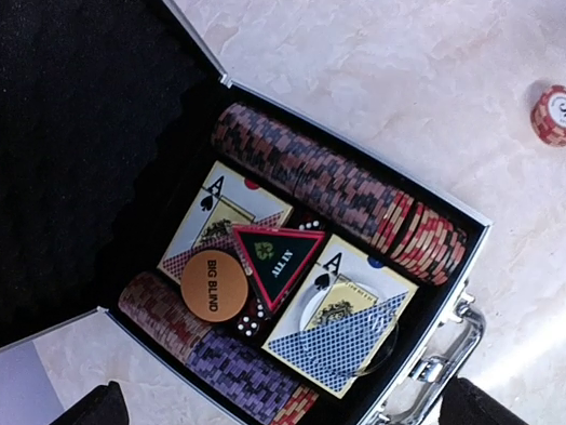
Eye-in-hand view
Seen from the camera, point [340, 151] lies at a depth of 0.24 m.
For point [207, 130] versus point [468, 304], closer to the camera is point [468, 304].
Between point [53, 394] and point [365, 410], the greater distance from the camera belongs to point [53, 394].
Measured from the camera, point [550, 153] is 0.23 m away.
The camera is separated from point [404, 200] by 0.22 m.
